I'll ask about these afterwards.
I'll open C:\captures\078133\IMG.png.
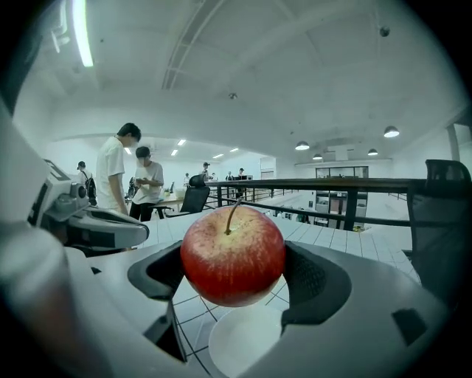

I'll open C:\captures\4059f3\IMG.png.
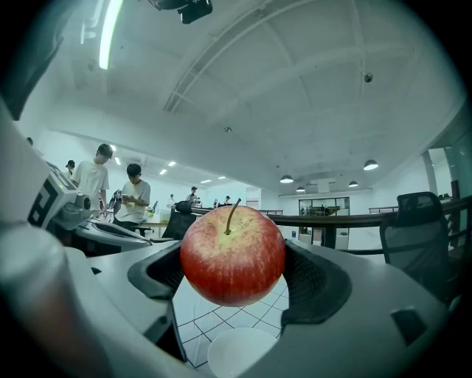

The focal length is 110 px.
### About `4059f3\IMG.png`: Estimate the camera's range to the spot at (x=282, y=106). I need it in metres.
2.38 metres

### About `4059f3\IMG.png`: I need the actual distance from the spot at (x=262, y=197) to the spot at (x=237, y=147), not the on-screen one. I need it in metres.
2.79 metres

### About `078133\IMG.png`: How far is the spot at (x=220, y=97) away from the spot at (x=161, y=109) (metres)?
1.69 metres

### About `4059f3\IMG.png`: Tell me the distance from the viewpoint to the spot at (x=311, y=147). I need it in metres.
3.67 metres

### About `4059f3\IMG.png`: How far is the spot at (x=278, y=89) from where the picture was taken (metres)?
1.94 metres

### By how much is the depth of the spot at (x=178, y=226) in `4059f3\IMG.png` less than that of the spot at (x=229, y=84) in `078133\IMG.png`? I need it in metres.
0.99 metres

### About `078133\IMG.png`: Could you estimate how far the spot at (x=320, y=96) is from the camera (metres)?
2.22 metres

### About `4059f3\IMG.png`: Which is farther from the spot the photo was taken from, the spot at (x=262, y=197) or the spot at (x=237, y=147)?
The spot at (x=262, y=197)

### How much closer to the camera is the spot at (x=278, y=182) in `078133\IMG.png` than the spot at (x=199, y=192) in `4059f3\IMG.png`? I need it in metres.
5.23 metres

